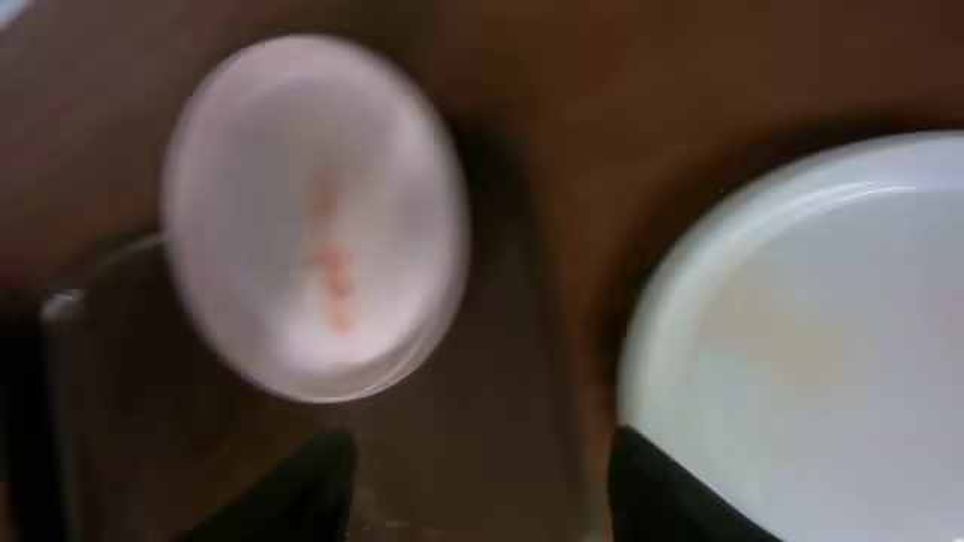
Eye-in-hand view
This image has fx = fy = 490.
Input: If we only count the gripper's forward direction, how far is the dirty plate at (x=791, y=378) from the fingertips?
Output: 85mm
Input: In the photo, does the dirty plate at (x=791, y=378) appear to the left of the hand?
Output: No
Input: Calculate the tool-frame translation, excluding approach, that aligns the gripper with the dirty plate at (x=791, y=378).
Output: 123mm right, 48mm down
